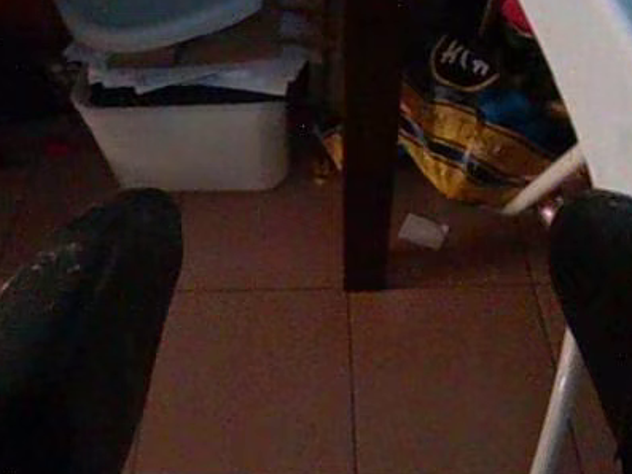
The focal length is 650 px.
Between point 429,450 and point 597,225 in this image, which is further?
point 429,450

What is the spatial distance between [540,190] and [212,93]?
447 mm

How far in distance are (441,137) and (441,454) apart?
15.77 inches

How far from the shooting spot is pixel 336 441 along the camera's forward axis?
2.684ft

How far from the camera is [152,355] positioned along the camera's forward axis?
91 millimetres

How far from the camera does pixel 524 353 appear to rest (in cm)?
86.6

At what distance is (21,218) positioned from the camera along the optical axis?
104.7 centimetres

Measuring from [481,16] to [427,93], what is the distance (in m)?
0.149

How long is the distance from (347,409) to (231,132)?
410mm

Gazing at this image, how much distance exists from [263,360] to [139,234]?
0.812m

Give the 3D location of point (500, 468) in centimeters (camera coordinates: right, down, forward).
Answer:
(22.0, 27.5, 79.1)

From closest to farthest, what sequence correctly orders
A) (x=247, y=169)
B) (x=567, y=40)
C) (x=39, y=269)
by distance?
(x=39, y=269) < (x=567, y=40) < (x=247, y=169)

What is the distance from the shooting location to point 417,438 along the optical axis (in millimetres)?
815

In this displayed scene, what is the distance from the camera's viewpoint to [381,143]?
71.6cm

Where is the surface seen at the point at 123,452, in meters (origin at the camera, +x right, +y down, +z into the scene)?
(-0.023, 0.026, 0.080)

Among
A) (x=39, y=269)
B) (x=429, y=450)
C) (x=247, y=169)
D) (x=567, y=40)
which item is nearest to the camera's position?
(x=39, y=269)

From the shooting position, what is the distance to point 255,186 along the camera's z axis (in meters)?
1.030

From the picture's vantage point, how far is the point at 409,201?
0.997m

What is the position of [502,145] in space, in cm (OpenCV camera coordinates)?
(23.7, -11.7, 81.7)

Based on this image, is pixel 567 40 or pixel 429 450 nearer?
pixel 567 40

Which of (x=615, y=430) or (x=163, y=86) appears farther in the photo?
(x=163, y=86)

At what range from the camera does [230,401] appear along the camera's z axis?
33.45 inches

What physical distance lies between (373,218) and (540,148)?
23.0 centimetres
